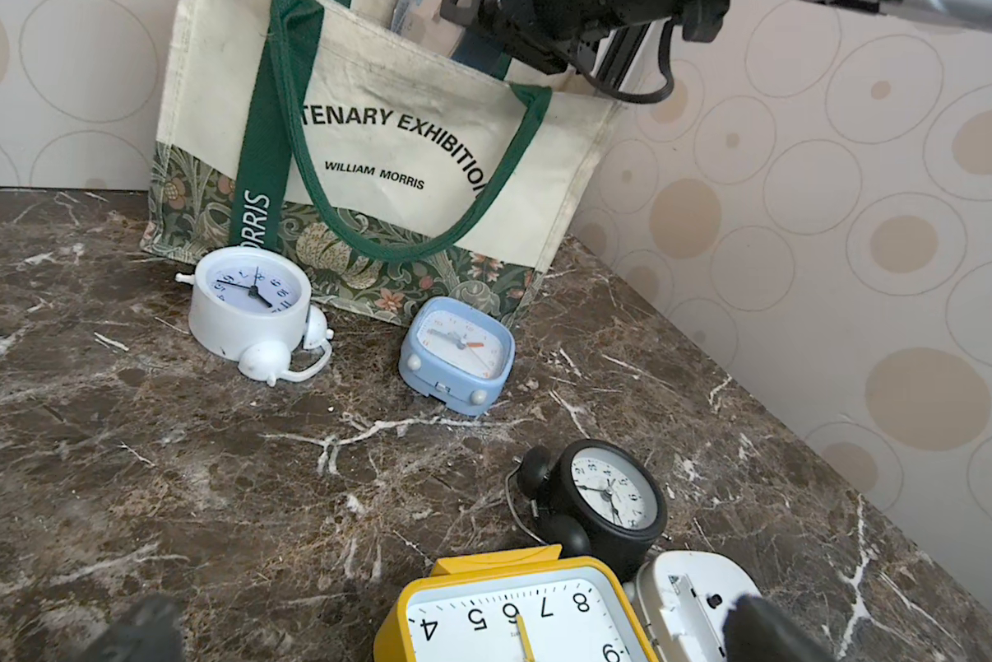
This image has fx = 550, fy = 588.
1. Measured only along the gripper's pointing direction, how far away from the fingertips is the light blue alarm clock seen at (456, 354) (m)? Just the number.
0.339
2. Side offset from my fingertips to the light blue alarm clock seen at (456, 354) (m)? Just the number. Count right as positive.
0.004
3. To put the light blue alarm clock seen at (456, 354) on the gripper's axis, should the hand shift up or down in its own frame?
down
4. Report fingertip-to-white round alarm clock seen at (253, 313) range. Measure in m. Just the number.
0.340
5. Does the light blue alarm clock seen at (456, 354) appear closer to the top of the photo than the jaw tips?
yes
